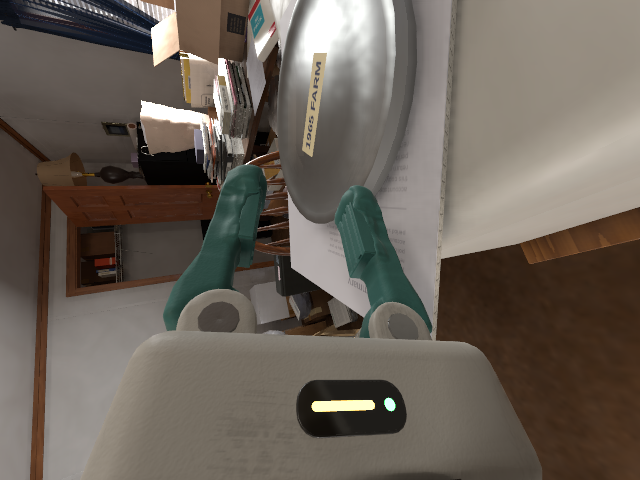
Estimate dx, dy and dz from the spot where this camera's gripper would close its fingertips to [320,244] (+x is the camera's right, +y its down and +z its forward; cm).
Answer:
(0.8, 2.4, 12.9)

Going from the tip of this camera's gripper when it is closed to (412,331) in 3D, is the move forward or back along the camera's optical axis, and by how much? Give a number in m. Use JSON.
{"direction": "back", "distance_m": 0.047}

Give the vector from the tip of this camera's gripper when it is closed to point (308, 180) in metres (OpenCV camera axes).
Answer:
(-0.002, -0.032, 0.105)

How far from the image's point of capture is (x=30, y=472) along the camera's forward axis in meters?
1.899

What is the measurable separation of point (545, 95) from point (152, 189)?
8.960ft

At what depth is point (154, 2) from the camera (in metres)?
1.215

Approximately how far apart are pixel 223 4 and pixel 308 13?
1.234 m

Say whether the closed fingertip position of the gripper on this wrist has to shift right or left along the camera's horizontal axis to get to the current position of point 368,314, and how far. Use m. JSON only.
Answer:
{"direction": "right", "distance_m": 0.024}

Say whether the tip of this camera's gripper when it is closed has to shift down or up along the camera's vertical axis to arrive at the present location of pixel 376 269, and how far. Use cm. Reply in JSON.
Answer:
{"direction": "down", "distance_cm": 3.0}

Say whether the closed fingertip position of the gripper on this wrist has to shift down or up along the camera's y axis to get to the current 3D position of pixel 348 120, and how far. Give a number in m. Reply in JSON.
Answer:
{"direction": "up", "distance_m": 0.056}

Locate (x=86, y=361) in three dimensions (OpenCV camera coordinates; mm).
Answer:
(-1999, 1040, 2229)

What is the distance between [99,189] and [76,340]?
1321 millimetres

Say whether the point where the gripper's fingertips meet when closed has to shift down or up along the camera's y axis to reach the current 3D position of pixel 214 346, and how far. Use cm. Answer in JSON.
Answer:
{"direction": "down", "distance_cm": 3.8}

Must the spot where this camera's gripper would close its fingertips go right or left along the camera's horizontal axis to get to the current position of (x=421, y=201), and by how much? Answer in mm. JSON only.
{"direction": "right", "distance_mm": 62}

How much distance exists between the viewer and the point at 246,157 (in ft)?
4.912

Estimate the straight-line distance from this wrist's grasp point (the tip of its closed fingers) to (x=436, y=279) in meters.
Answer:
0.081

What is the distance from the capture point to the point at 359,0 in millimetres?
143

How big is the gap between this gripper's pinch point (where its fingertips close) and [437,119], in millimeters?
74

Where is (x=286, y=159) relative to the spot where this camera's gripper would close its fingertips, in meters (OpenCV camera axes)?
(-0.027, -0.063, 0.147)

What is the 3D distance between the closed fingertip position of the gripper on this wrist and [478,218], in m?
0.086
